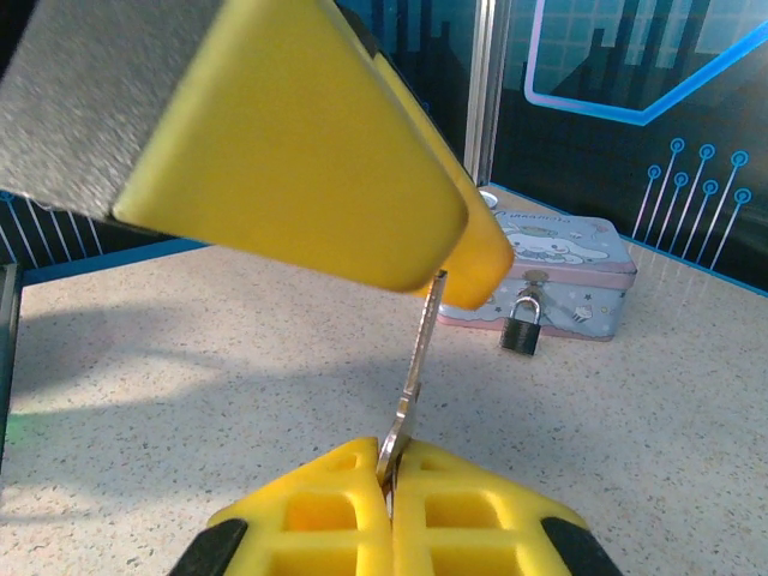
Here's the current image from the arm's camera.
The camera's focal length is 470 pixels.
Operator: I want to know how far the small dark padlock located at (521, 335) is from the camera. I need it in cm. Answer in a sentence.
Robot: The small dark padlock located at (521, 335) sits 42.0 cm from the camera.
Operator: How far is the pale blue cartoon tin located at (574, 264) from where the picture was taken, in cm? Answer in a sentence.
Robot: The pale blue cartoon tin located at (574, 264) lies at roughly 41.7 cm from the camera.
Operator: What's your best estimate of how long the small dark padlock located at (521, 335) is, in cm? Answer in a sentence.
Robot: The estimated length of the small dark padlock located at (521, 335) is 5.2 cm.
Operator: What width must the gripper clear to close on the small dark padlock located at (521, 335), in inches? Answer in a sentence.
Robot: In reality, the small dark padlock located at (521, 335) is 1.2 in wide.
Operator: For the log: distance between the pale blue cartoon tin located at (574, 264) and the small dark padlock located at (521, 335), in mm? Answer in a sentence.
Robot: The 3D distance between the pale blue cartoon tin located at (574, 264) and the small dark padlock located at (521, 335) comes to 78 mm.
